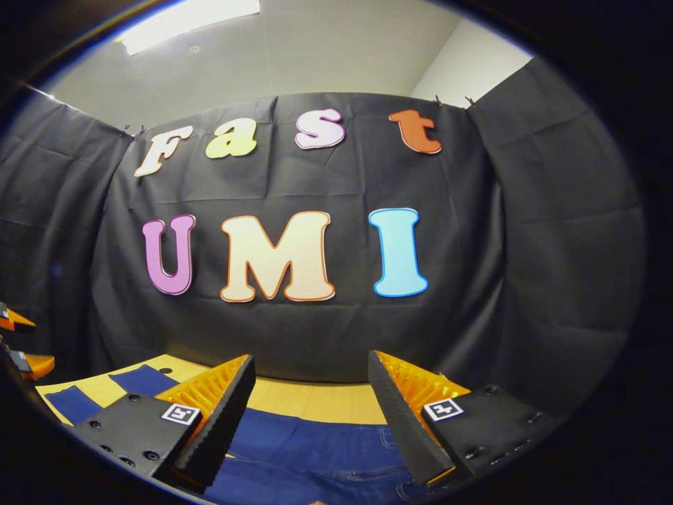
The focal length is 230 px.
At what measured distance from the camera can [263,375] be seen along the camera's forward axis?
63.1 cm

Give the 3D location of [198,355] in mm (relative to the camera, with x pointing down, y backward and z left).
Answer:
(429, -626, 494)

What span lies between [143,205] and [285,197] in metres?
0.687

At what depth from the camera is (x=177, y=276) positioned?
2.099ft

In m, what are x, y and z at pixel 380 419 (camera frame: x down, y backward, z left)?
(0.473, -0.408, -0.127)

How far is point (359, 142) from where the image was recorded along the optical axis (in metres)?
0.758

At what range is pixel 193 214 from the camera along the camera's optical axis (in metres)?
0.688

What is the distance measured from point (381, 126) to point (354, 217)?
19.16 inches

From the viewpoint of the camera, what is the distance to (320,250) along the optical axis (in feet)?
2.204

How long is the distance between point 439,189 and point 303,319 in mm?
679

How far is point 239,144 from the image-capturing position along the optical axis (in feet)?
2.487

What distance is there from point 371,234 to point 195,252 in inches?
23.42

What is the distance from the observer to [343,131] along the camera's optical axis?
771 millimetres

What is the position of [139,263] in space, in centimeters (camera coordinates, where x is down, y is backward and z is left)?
(4.4, -64.2, 78.7)

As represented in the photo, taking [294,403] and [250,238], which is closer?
[294,403]

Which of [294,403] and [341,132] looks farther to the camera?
[341,132]

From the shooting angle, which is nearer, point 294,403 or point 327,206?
point 294,403

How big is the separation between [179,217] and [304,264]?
0.516 meters

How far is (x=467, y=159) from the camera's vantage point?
757 millimetres

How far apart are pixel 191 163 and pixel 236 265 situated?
1.888 ft

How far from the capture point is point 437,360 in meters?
0.656
